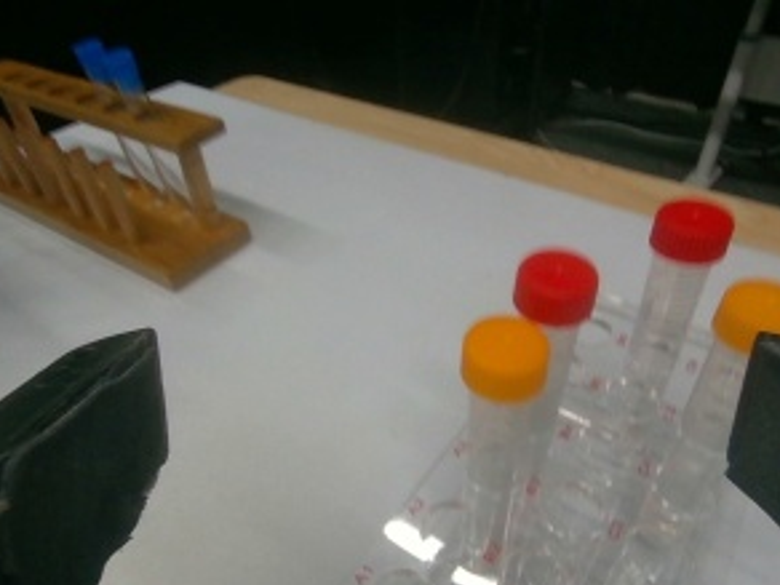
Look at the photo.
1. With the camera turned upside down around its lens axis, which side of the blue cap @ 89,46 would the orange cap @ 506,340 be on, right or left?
Left
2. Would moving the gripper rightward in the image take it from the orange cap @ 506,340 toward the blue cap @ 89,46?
No
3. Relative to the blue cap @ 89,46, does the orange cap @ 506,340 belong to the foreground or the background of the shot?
The foreground
